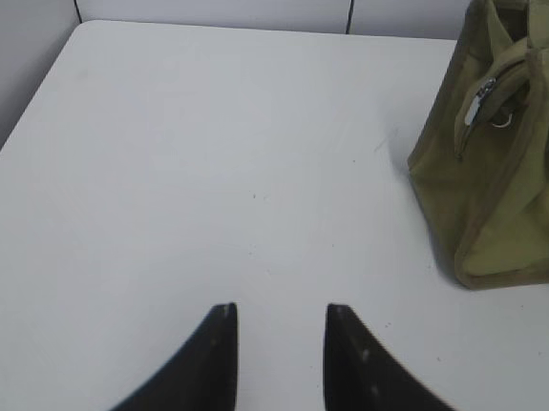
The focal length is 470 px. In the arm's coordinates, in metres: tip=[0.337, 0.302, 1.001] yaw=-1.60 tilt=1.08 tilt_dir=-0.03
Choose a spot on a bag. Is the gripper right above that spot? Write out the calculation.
Bag: pixel (510, 182)
Spot straight below the gripper: below the picture
Offset right in the picture ≈ 0.171 m
Offset up in the picture ≈ 0.190 m
Picture right, in the arm's axes = (cos(yaw), sin(yaw)) = (cos(-1.60), sin(-1.60)) = (-0.029, -1.000)
Picture up, in the arm's axes = (-sin(yaw), cos(yaw)) = (1.000, -0.029)
Move = offset right · picture right + offset up · picture up = 0.171 · (-0.029, -1.000) + 0.190 · (1.000, -0.029) = (0.185, -0.177) m
Goal = tip + move = (0.337, 0.302) + (0.185, -0.177) = (0.522, 0.125) m
Distance to move = √(0.185² + (-0.177)²) = 0.256 m
Lined up (within 0.02 m)? 0.256 ≥ 0.02, so no
